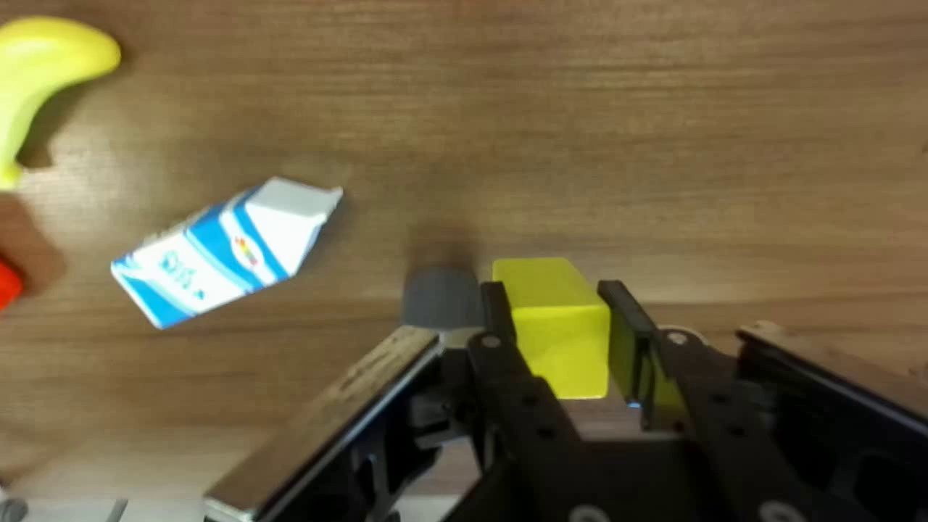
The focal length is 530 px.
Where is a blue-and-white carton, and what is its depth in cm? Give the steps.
Location: (225, 249)
Endpoints: (131, 297), (341, 200)
Span in pixels = sqrt((341 - 131)**2 + (297 - 200)**2) = 231 px
True span ~ 10.6 cm
Distance = focal length * true span / span in pixels = 530 * 10.6 / 231 = 24.3 cm
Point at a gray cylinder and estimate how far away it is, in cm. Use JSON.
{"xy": [441, 299], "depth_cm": 25.9}
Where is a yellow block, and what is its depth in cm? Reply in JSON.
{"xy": [562, 348], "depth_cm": 15.0}
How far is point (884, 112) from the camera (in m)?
0.24
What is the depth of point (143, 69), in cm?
24.2
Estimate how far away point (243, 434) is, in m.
0.34
